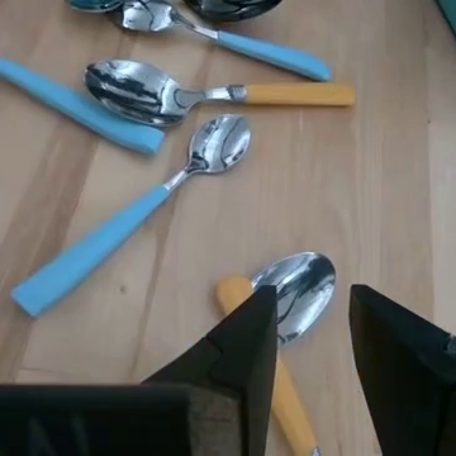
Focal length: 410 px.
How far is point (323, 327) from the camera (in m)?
0.240
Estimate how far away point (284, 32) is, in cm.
30.7
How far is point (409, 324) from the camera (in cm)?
8.0
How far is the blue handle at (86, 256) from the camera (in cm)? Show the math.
True size ≈ 8.5 cm
Opposite edges: (20, 306), (167, 196)
Apparent size = √((167 - 20)² + (306 - 196)²) = 184 px
Distance = focal length · true size / apparent size = 410 · 8.5 / 184 = 18.9 cm
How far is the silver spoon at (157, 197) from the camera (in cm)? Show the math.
True size ≈ 15.4 cm
Opposite edges: (26, 312), (246, 120)
Apparent size = √((246 - 26)² + (312 - 120)²) = 292 px
Distance = focal length · true size / apparent size = 410 · 15.4 / 292 = 21.6 cm
